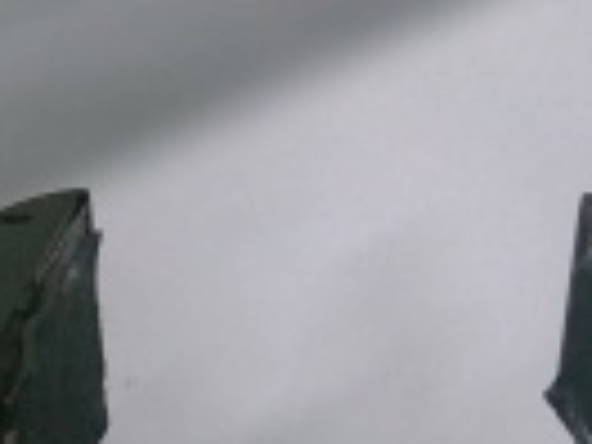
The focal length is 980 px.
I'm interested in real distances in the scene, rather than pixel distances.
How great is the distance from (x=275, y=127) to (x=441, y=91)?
0.115 feet

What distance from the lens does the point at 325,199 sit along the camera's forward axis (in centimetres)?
17.1

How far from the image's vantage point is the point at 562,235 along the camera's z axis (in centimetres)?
17.5

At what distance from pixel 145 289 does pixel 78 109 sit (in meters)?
0.039

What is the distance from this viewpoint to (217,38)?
18.9 cm

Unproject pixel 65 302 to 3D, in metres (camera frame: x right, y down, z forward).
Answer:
(-0.022, 0.008, 0.090)

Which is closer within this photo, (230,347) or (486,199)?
(230,347)

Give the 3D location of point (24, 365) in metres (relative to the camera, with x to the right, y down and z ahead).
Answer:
(-0.022, 0.012, 0.077)

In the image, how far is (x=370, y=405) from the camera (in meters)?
0.149

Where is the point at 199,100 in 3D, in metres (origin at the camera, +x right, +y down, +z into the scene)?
(-0.018, -0.022, 0.180)

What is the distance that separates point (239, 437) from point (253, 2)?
93 millimetres

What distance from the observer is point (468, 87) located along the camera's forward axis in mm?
192

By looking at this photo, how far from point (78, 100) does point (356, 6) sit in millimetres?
61

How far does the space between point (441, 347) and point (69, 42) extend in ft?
0.291

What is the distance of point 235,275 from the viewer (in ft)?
0.522

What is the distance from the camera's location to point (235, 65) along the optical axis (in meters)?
0.186

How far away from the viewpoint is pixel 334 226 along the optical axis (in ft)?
0.551

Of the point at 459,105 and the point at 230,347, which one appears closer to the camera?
the point at 230,347

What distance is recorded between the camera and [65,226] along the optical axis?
0.307 ft

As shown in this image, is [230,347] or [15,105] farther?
[15,105]
